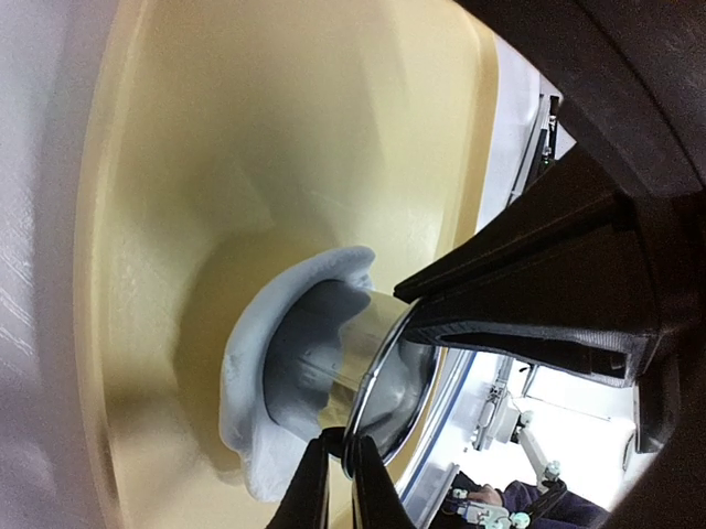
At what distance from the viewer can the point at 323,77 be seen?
0.317 feet

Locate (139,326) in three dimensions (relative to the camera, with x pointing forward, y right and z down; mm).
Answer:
(68, -42, 14)

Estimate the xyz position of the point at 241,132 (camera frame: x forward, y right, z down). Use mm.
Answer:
(79, -23, -28)

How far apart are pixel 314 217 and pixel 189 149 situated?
49 millimetres

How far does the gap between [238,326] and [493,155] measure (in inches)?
10.80

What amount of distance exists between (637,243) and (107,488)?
11.9 centimetres

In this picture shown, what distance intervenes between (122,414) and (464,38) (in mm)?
227

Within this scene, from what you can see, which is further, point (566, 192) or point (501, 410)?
point (501, 410)

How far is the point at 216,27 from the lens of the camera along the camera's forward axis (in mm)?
64

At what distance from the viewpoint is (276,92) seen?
8.4 centimetres

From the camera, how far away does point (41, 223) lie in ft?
0.141

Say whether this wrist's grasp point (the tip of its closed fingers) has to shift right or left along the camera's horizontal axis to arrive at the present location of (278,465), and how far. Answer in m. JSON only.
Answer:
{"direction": "left", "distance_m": 0.023}

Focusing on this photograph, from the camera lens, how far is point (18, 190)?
1.53 inches

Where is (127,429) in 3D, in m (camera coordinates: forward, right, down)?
(0.069, -0.048, 0.038)

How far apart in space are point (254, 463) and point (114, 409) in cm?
5.1

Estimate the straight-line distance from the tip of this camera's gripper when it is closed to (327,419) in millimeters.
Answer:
11

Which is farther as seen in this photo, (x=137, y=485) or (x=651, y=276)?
(x=137, y=485)

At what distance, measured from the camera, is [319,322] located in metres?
0.109

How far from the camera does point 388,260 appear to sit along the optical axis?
16.0cm

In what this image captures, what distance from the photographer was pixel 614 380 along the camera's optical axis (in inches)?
3.07

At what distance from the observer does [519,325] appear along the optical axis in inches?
2.99

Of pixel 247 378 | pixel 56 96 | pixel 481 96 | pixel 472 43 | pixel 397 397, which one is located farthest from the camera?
pixel 481 96

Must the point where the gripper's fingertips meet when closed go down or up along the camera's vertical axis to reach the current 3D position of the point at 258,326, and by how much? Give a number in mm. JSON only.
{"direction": "up", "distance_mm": 34}

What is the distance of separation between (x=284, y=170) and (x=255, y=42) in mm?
33

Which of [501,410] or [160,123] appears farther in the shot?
[501,410]

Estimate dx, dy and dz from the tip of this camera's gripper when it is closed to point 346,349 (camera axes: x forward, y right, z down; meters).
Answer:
(0.010, 0.001, -0.026)

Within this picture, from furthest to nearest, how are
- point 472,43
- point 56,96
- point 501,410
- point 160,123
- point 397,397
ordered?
1. point 501,410
2. point 472,43
3. point 397,397
4. point 160,123
5. point 56,96
